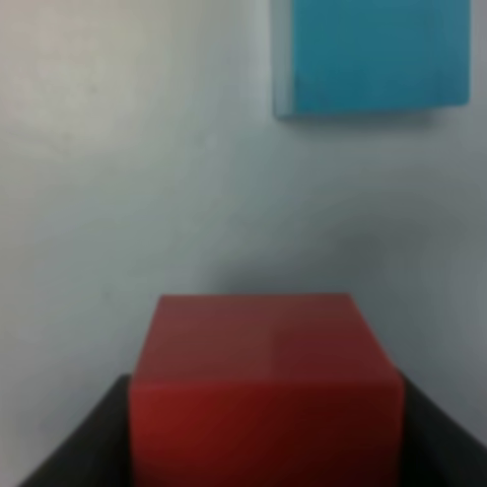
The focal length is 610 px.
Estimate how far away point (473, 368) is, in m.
0.194
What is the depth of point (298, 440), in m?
0.103
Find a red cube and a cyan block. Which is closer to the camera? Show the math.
Red cube: at (257, 391), depth ~ 10.1 cm
Cyan block: at (347, 56), depth ~ 13.9 cm
Compare the depths: 10.1 < 13.9
Answer: red cube
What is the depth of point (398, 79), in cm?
14.1
